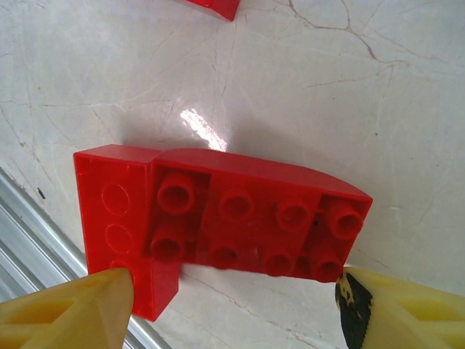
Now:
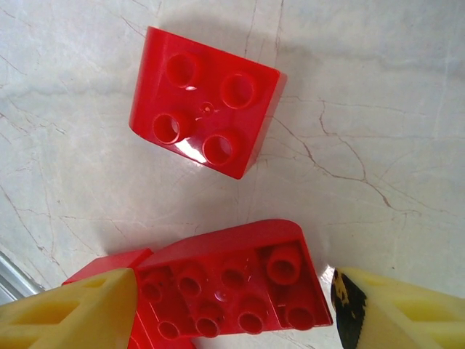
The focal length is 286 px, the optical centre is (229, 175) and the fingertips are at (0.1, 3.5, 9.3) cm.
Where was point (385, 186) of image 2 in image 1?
[371, 33]
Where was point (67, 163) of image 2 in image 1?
[47, 43]
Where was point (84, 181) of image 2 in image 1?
[64, 62]
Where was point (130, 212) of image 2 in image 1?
[108, 93]
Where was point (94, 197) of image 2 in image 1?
[73, 79]
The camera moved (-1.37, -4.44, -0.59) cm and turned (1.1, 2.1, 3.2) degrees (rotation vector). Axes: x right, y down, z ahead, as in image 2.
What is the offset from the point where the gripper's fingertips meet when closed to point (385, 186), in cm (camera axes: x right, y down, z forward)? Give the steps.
Same point in image 1: (371, 33)
Lens distortion: small
Corrected for the turn = (371, 33) rotated by (-1.1, -2.1, -3.2) degrees = (349, 35)
Parallax in y = 35 − 186 = -151 px
Pixels from centre = 35 − 175 = -140 px
Depth = (focal length × move down − pixels from centre × move ahead) / parallax = (286 × (-4.44) − (-140) × (-0.59)) / (-151) = (-1269.84 − 82.6) / (-151) = -1352.44 / (-151) = 9.0 cm
Right of the camera = (x − centre x) × depth / focal length = (385 − 229) × 9.0 / 286 = 4.9 cm
Down from the camera = (y − centre y) × depth / focal length = (186 − 175) × 9.0 / 286 = 0.3 cm
From the fingertips = (right, down, depth) − fingertips = (4.9, 0.3, 9.0) − (0.1, 3.5, 9.3) = (4.8, -3.2, -0.3) cm
Between the fingers? no
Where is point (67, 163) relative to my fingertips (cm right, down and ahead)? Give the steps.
Same point in image 1: (47, 43)
Lens distortion: small
Corrected for the turn = (47, 43) rotated by (-1.1, -2.1, -3.2) degrees = (26, 57)
Parallax in y = 57 − 163 = -106 px
Pixels from centre = 57 − 175 = -118 px
Depth = (focal length × move down − pixels from centre × move ahead) / parallax = (286 × (-4.44) − (-118) × (-0.59)) / (-106) = (-1269.84 − 69.62) / (-106) = -1339.46 / (-106) = 12.6 cm
Right of the camera = (x − centre x) × depth / focal length = (67 − 229) × 12.6 / 286 = -7.1 cm
Down from the camera = (y − centre y) × depth / focal length = (163 − 175) × 12.6 / 286 = -0.5 cm
From the fingertips = (right, down, depth) − fingertips = (-7.1, -0.5, 12.6) − (0.1, 3.5, 9.3) = (-7.2, -4.0, 3.3) cm
Between the fingers? no
